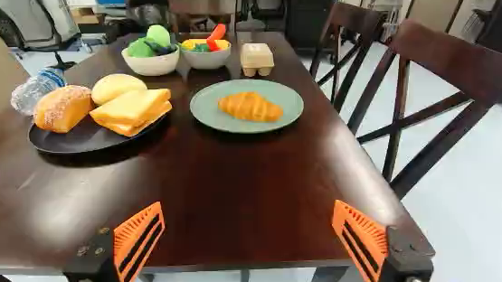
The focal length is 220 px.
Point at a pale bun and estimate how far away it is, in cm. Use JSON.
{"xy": [116, 89], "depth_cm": 46.2}
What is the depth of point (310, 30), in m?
3.065
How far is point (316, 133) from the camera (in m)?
0.423
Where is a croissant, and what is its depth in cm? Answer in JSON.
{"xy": [251, 105], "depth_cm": 43.8}
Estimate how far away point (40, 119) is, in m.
0.384
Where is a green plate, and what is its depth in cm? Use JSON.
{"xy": [213, 117], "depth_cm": 45.3}
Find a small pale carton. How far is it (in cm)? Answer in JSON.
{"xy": [256, 56], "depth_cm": 61.7}
